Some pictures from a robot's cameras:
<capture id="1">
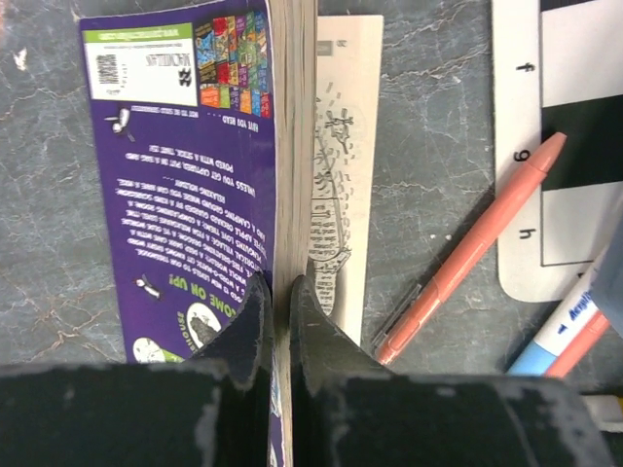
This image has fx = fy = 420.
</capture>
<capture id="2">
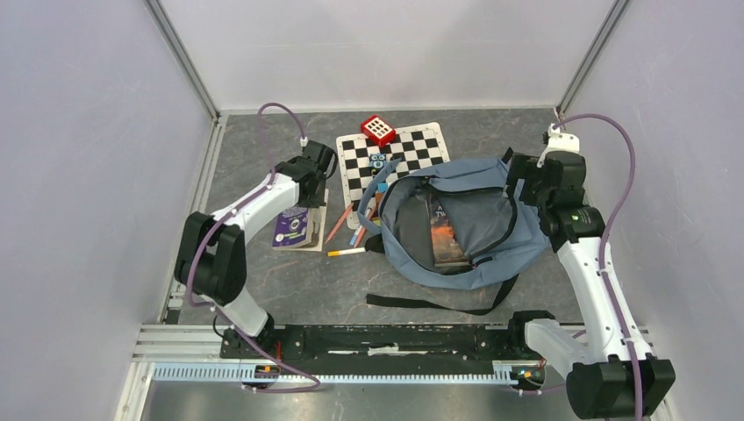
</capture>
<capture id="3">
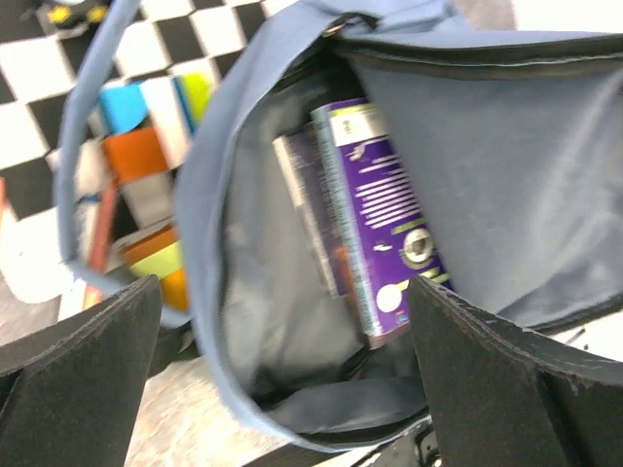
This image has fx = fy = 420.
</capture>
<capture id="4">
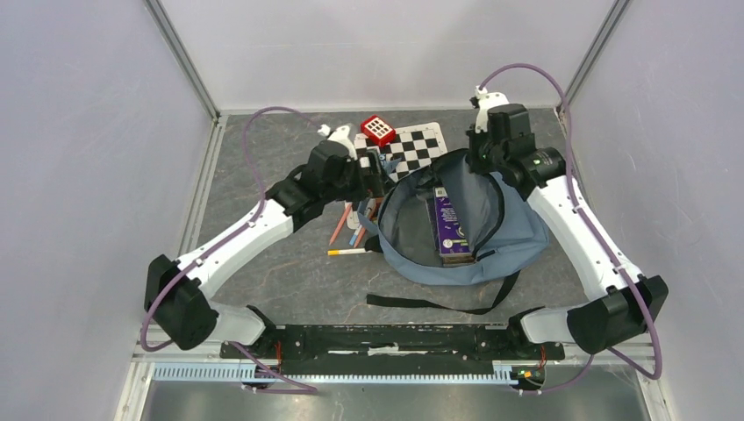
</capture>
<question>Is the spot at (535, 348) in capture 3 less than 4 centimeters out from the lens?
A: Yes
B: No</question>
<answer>B</answer>
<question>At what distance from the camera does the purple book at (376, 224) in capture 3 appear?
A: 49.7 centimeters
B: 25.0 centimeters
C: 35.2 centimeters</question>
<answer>C</answer>
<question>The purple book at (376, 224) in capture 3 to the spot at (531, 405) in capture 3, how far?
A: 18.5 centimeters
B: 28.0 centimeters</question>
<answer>B</answer>
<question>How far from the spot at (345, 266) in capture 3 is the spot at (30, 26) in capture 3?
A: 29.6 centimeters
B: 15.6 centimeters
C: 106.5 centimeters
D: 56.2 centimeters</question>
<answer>A</answer>
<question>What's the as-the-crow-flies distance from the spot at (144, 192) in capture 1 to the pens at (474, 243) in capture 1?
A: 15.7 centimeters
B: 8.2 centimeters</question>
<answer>A</answer>
